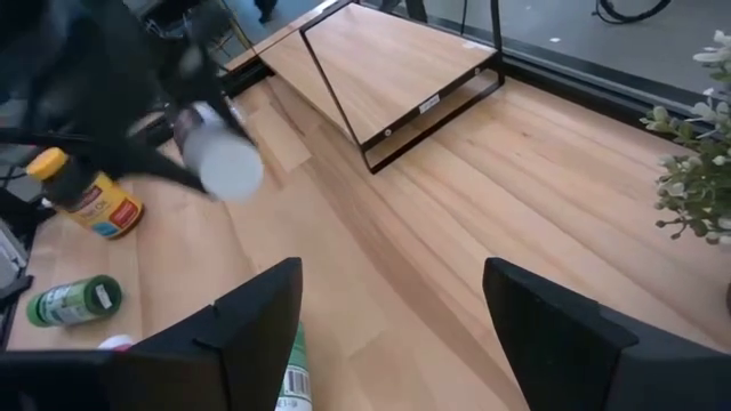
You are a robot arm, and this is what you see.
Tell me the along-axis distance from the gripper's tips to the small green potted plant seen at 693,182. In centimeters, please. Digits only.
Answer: 6.0
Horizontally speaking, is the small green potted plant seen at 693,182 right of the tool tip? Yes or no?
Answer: yes
